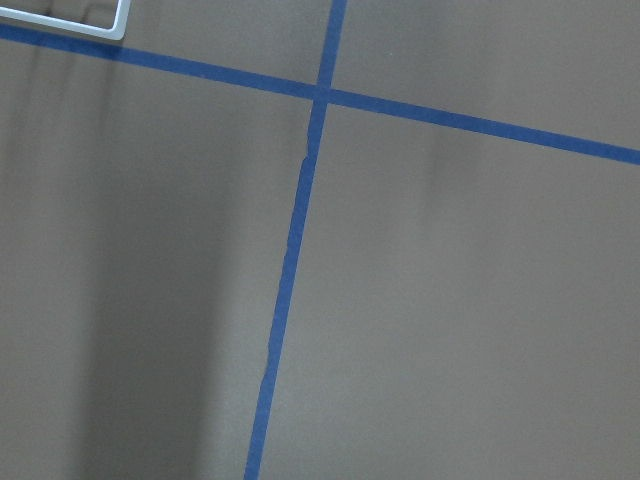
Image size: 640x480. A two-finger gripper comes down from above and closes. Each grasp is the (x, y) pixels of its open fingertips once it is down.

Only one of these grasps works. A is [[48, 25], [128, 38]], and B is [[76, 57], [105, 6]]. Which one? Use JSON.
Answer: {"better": "B", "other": "blocked"}

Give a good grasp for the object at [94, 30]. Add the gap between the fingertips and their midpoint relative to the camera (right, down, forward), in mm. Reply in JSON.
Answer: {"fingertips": [[85, 51], [92, 12]], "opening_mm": 25, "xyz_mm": [-153, -136, 303]}

